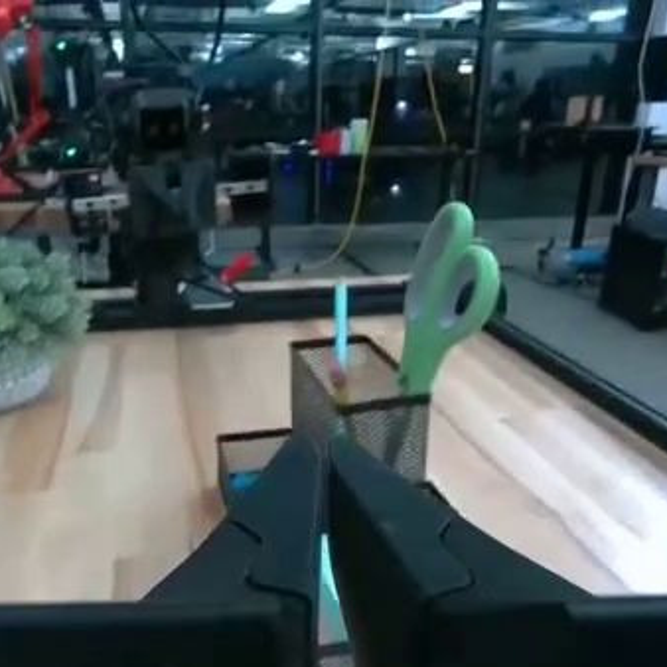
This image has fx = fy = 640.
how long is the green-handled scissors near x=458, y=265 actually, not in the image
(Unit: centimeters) Roughly 8.9 centimeters
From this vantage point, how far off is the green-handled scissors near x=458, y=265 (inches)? Roughly 11.7 inches
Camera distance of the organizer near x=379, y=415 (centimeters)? Roughly 32.8 centimeters
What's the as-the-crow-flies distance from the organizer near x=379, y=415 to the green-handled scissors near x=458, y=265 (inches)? Roughly 3.3 inches
